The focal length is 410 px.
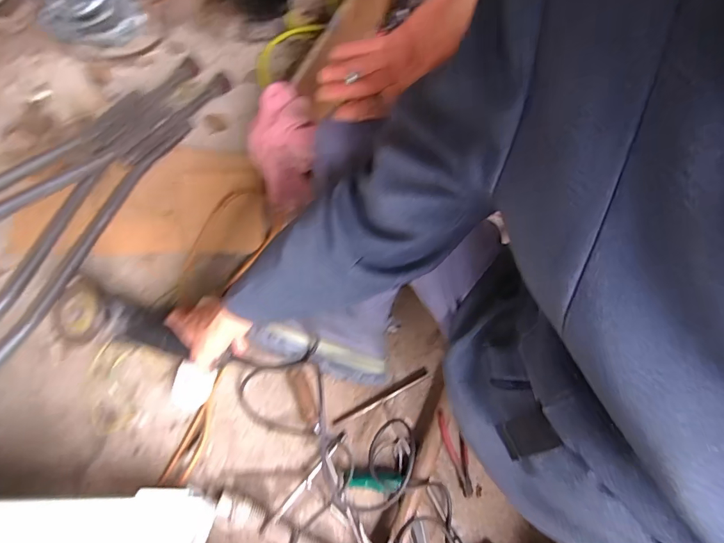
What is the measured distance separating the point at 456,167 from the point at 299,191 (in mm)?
407

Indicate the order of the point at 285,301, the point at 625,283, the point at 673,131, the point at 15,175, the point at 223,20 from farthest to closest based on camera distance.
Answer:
the point at 223,20
the point at 15,175
the point at 285,301
the point at 625,283
the point at 673,131

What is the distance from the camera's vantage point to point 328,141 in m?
0.401

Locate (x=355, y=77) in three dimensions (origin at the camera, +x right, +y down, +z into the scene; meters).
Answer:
(-0.006, -0.167, 0.357)

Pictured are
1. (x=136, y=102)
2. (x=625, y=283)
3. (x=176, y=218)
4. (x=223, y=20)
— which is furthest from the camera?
(x=223, y=20)

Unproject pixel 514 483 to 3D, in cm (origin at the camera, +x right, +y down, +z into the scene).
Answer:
(15.4, 21.4, 42.4)

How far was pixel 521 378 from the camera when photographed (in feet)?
1.214

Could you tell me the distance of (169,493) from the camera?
58.3 centimetres

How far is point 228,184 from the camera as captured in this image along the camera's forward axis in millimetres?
718

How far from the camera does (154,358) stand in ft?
2.233

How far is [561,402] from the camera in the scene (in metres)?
0.290

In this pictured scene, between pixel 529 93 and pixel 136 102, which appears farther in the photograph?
pixel 136 102

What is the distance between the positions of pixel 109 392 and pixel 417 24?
0.698 m

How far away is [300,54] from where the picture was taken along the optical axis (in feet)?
2.567

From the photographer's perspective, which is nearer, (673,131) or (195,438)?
(673,131)

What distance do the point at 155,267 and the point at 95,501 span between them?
0.357m

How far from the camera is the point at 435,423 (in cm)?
67.1

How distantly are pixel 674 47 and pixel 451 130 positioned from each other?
11.3 cm

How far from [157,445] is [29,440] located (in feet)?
0.682

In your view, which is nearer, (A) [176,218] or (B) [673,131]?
(B) [673,131]

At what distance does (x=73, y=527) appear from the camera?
48.9cm

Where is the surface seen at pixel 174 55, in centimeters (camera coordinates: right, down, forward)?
(-35.8, -41.1, 77.7)

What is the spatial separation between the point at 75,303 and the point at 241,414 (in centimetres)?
30.6
